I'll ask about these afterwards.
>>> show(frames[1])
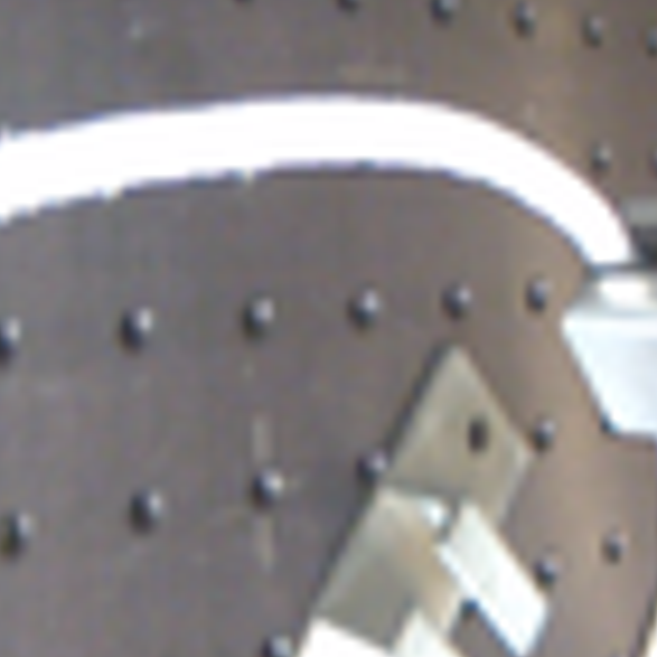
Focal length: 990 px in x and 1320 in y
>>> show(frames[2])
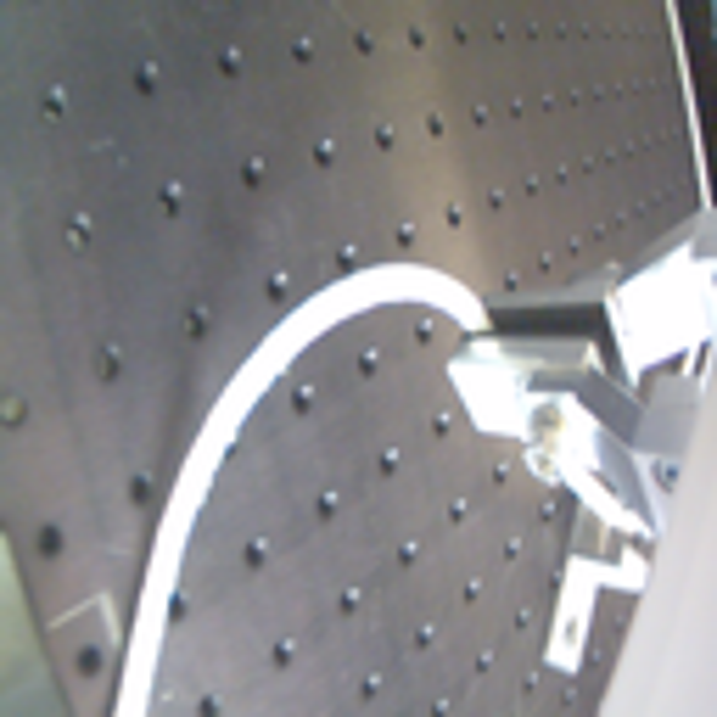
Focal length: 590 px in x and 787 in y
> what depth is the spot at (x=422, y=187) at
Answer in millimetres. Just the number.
205
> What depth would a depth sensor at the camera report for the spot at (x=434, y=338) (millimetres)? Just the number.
207
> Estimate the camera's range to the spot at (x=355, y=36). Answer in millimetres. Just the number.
188
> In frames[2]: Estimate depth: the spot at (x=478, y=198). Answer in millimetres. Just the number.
224
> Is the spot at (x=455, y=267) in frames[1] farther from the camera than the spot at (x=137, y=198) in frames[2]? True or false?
True.
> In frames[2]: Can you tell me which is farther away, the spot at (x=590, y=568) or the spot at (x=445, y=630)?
spot at (x=590, y=568)
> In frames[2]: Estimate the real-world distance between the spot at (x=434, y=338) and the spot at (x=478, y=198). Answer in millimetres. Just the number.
49
